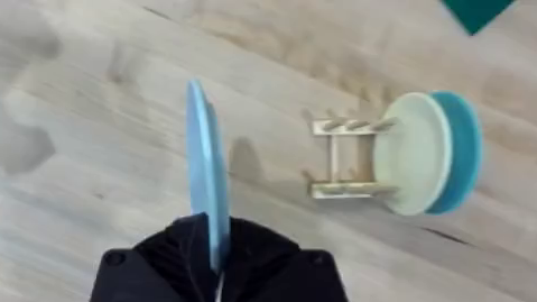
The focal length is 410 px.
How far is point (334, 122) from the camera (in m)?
0.436
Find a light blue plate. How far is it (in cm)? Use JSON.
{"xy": [466, 129], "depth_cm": 34.2}
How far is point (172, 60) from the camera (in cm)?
45.1
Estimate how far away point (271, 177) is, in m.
0.453
